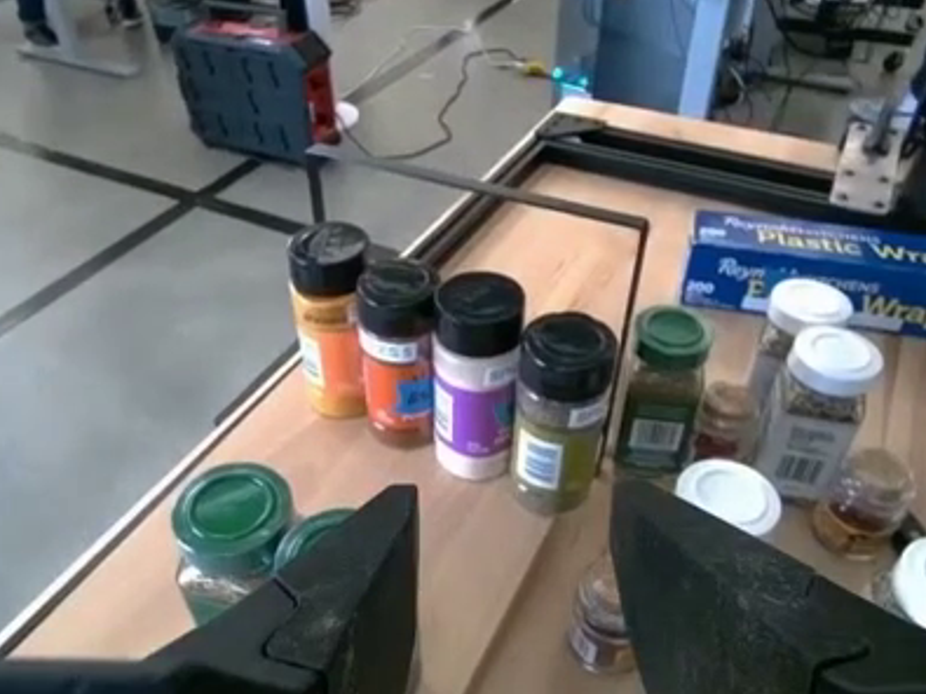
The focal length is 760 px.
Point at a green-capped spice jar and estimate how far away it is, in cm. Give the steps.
Pixel: (233, 512)
Endpoints: (179, 547), (282, 536)
Apparent span = √((282 - 179)² + (547 - 536)²) = 104 px
True span ≈ 3.6 cm
Distance from the camera = focal length · true span / apparent span = 760 · 3.6 / 104 = 26.3 cm
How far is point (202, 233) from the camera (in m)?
2.300
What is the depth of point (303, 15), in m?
2.547
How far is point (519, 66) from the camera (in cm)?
329.3
